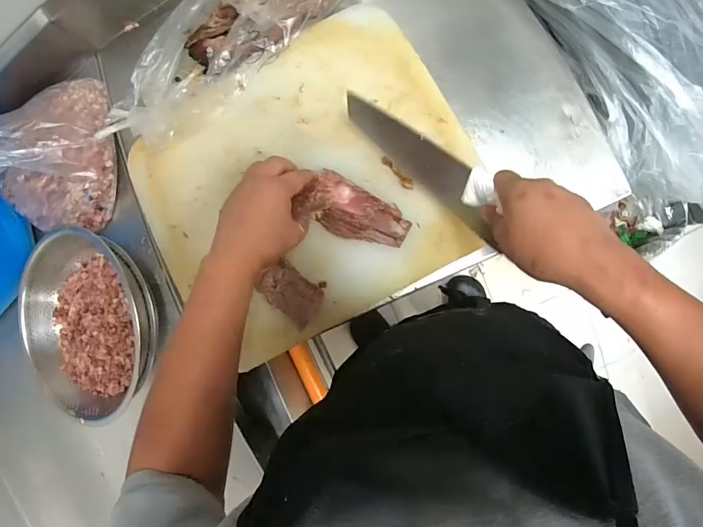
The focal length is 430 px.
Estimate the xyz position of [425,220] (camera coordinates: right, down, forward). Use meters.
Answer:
(0.080, -0.048, 0.460)

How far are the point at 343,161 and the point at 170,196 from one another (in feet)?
0.725

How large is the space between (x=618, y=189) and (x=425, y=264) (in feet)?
0.890

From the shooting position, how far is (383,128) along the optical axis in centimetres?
42.0

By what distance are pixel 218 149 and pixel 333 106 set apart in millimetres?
147

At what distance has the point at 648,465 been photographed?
16.4 cm

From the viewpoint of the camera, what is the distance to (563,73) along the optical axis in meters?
0.458

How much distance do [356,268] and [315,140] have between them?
0.509 feet

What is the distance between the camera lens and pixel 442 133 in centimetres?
45.7

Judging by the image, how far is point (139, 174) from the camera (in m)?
0.510

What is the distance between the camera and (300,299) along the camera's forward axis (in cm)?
46.9

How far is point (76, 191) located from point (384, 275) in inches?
17.47

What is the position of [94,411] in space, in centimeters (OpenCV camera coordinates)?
(-34.9, 18.7, 47.2)

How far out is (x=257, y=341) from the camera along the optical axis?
490 millimetres

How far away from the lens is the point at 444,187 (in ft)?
1.435

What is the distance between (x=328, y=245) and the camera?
1.563 ft

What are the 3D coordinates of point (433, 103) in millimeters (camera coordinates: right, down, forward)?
(90, -183, 456)
